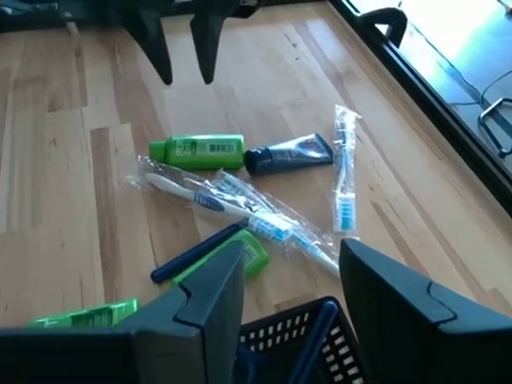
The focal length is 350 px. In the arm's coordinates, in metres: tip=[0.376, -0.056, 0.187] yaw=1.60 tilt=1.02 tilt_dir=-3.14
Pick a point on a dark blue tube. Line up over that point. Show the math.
Dark blue tube: pixel (178, 265)
Spot straight below the gripper: (271, 366)
Offset right in the image ≈ -0.078 m
Offset up in the image ≈ 0.078 m
Image right, in the arm's axes = (cos(yaw), sin(yaw)) = (cos(1.60), sin(1.60)) = (-0.029, 1.000)
Image up, in the arm's axes = (-sin(yaw), cos(yaw)) = (-1.000, -0.029)
Move = offset right × image right + offset up × image up = -0.078 × (-0.029, 1.000) + 0.078 × (-1.000, -0.029) = (-0.076, -0.080) m
New position = tip + move = (0.376, -0.056) + (-0.076, -0.080) = (0.300, -0.136) m
Distance to move = √((-0.076)² + (-0.080)²) = 0.110 m
Already lined up (within 0.02 m)? 0.110 ≥ 0.02, so no
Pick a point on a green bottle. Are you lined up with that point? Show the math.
Green bottle: pixel (190, 150)
Spot straight below the gripper: (271, 366)
Offset right in the image ≈ -0.080 m
Offset up in the image ≈ 0.194 m
Image right, in the arm's axes = (cos(yaw), sin(yaw)) = (cos(1.60), sin(1.60)) = (-0.029, 1.000)
Image up, in the arm's axes = (-sin(yaw), cos(yaw)) = (-1.000, -0.029)
Move = offset right × image right + offset up × image up = -0.080 × (-0.029, 1.000) + 0.194 × (-1.000, -0.029) = (-0.192, -0.086) m
New position = tip + move = (0.376, -0.056) + (-0.192, -0.086) = (0.184, -0.142) m
Distance to move = √((-0.192)² + (-0.086)²) = 0.210 m
Lined up (within 0.02 m)? 0.210 ≥ 0.02, so no
